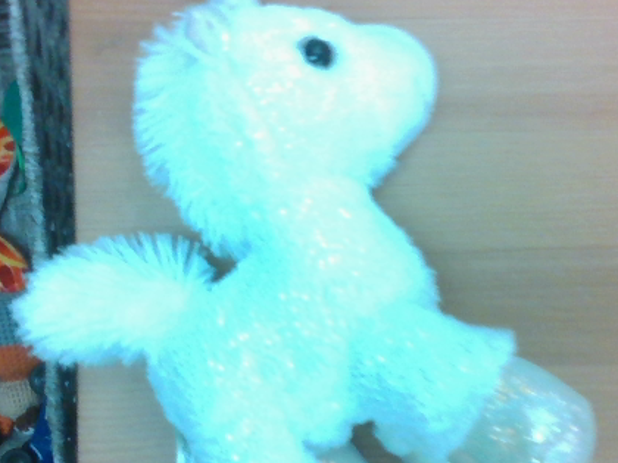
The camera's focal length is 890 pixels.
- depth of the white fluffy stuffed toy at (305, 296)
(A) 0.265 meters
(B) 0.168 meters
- A
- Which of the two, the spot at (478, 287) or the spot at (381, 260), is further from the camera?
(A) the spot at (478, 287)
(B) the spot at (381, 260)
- A
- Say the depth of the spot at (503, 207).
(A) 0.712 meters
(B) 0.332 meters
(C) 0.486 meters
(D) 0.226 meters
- B
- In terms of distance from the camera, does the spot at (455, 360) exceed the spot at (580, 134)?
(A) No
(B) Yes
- A
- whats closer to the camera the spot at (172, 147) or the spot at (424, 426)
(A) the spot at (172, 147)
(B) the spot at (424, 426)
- B
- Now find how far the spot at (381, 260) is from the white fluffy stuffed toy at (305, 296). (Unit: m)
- 0.026 meters
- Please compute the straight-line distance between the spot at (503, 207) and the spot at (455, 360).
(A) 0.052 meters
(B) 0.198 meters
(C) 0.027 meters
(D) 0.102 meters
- D
